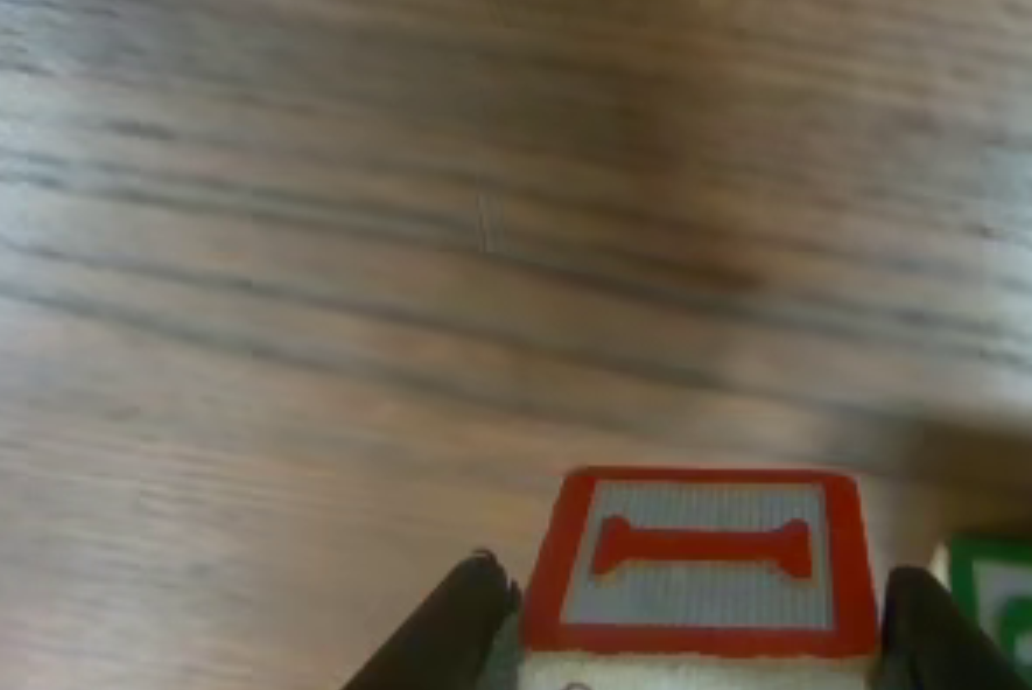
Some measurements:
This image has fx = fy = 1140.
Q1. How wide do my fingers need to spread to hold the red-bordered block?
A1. 27 mm

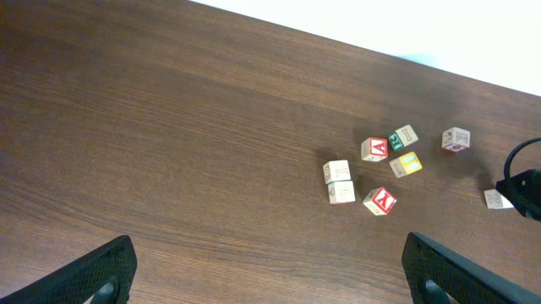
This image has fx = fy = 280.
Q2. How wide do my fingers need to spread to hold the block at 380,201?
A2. 38 mm

